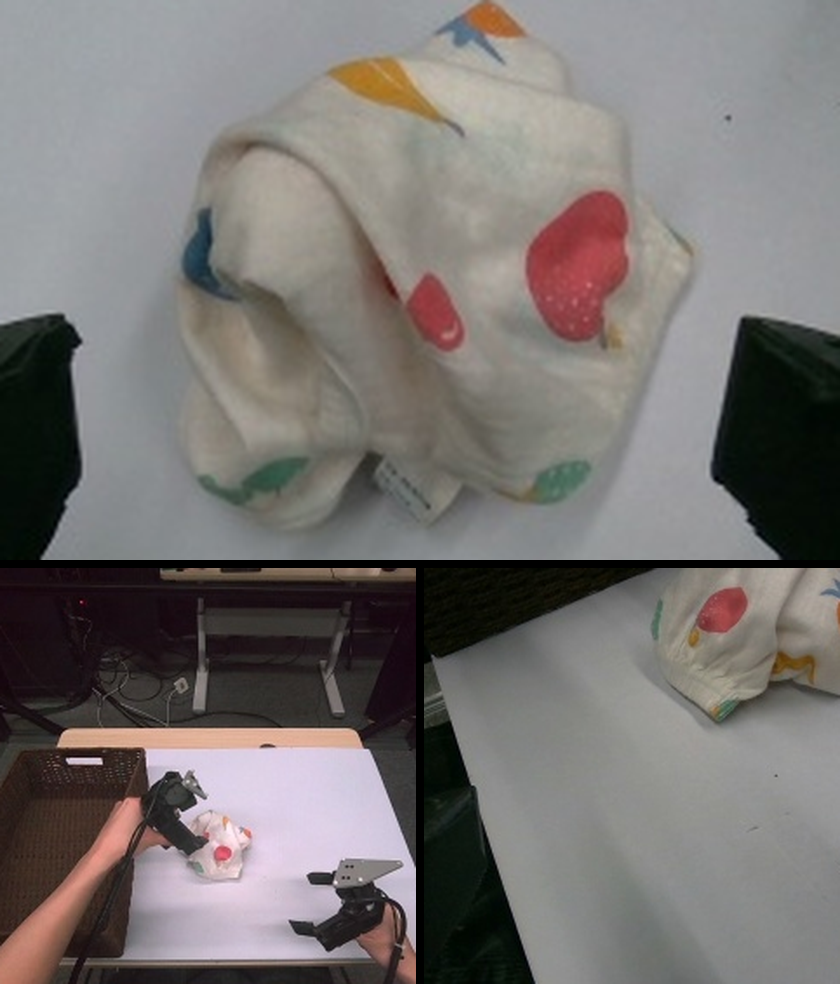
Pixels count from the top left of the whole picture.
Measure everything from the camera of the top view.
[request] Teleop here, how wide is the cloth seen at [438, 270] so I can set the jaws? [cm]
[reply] approx. 12.6 centimetres
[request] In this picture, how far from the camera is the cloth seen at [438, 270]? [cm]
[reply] approx. 14.7 centimetres
